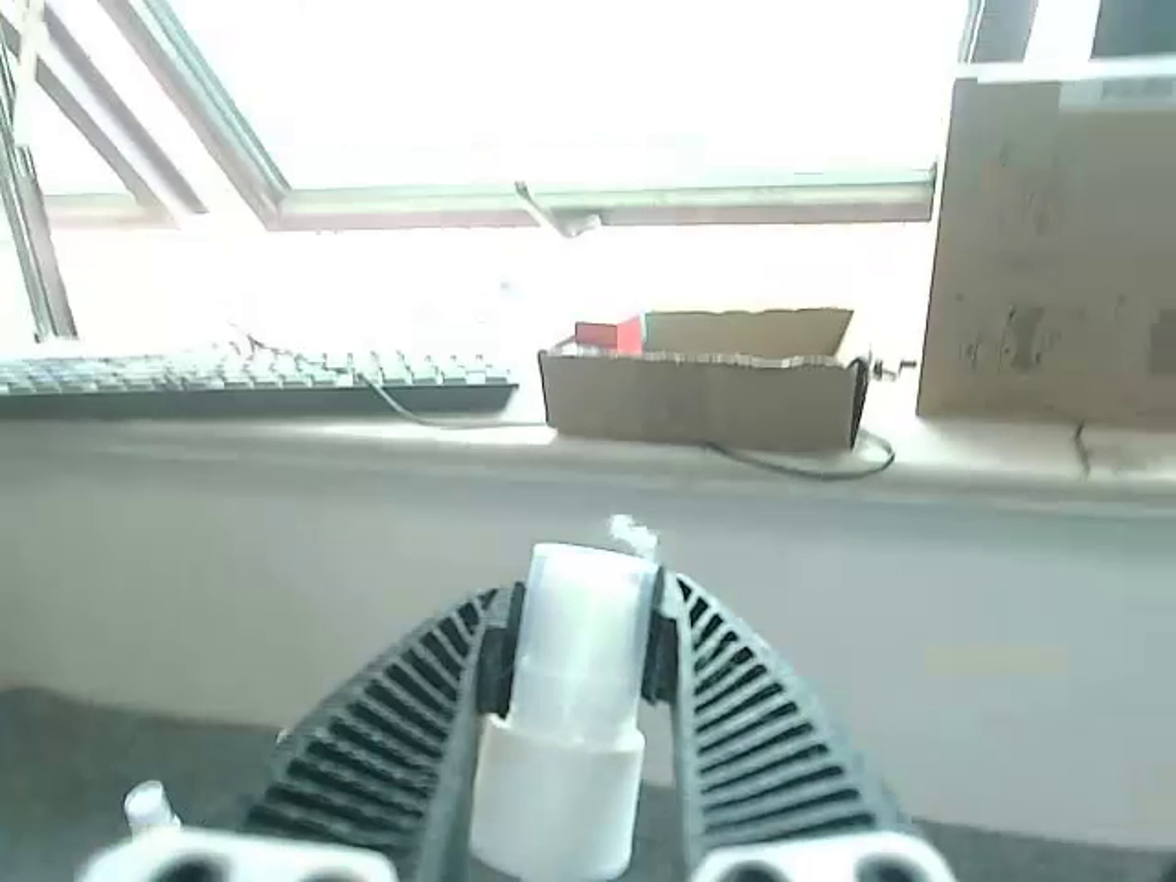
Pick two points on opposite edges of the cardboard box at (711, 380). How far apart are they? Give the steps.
Real size ≈ 19.0 cm
Edges: (542, 380), (866, 380)
Size in pixels = 866 − 542 = 324 px
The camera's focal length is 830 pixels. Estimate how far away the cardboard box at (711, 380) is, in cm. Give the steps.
Distance from the camera = focal length × real size ÷ size in pixels = 830 × 19.0 ÷ 324 = 48.7 cm
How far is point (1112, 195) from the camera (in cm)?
43.8
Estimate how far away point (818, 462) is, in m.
0.472
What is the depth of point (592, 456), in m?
0.505
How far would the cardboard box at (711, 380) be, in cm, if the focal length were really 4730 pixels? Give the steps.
Distance from the camera = focal length × real size ÷ size in pixels = 4730 × 19.0 ÷ 324 = 277.4 cm
